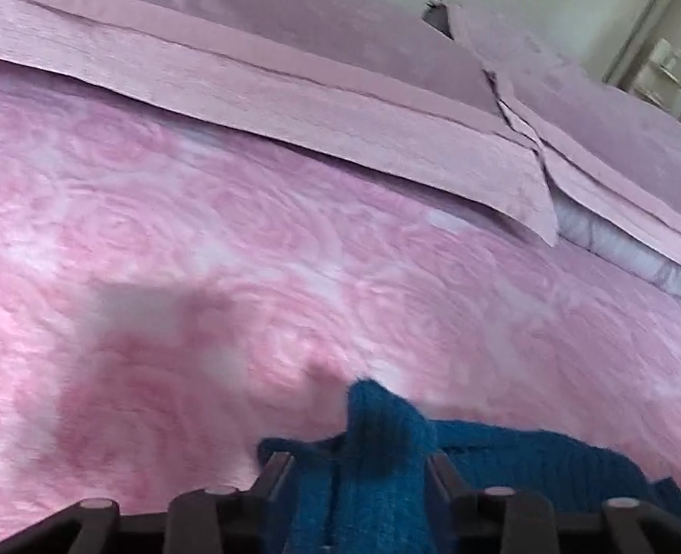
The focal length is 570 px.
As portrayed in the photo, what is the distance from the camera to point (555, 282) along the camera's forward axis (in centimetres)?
59.7

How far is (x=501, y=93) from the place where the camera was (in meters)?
0.606

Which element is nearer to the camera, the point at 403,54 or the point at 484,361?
the point at 484,361

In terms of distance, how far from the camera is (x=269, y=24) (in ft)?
1.568

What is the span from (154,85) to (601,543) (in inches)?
18.46

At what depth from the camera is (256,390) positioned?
0.266 m

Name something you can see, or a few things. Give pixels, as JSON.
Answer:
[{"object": "blue knit garment", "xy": [376, 513]}]

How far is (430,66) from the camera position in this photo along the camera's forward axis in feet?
1.860

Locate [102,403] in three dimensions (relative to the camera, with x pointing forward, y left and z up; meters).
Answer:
(0.217, 0.097, -0.049)

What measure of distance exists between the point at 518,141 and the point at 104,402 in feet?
1.665

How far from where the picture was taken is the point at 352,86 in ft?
1.663

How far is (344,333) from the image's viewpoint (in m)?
0.341

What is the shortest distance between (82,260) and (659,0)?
2328 millimetres

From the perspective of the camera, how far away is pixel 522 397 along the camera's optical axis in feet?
1.223

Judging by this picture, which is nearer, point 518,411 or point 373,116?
point 518,411

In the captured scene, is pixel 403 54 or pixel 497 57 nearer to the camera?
pixel 403 54

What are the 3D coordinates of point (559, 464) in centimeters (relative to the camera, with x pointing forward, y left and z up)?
(23.2, -9.7, -8.1)

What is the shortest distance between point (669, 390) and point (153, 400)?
0.511 metres
